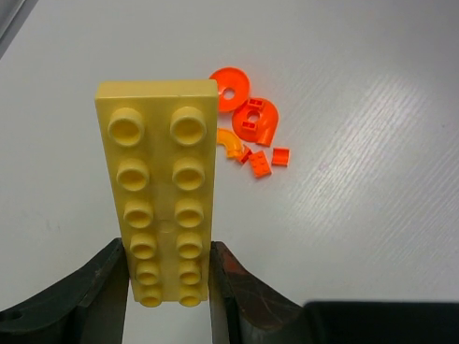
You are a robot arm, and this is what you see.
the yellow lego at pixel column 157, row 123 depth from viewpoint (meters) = 0.098
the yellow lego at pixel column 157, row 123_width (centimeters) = 3.1
